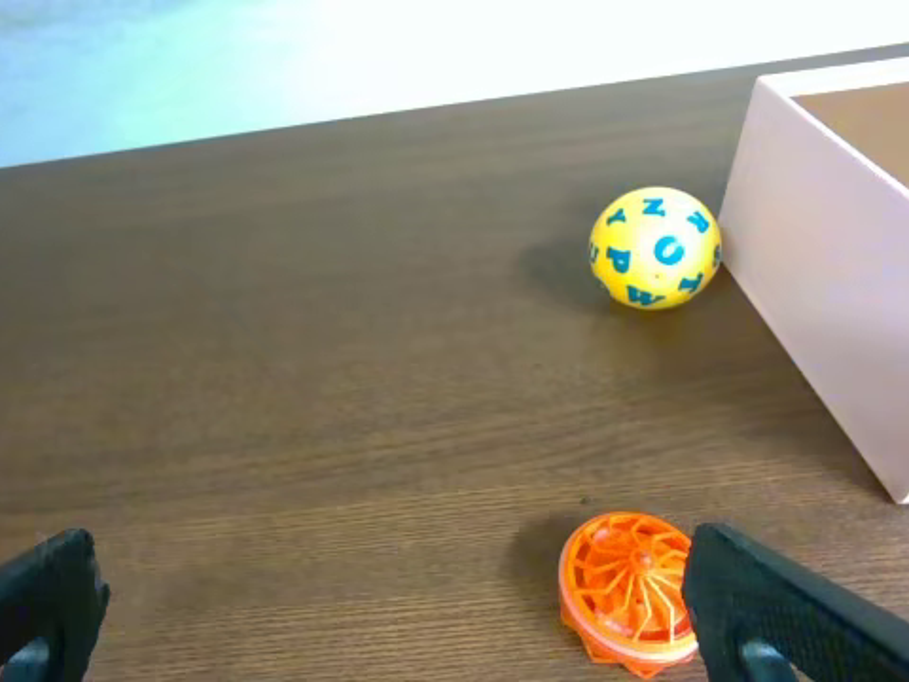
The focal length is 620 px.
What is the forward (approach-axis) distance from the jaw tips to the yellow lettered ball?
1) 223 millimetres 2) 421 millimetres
1
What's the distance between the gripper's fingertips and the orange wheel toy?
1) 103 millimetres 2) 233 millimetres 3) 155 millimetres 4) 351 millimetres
3
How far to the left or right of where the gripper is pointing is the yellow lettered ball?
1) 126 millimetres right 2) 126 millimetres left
1
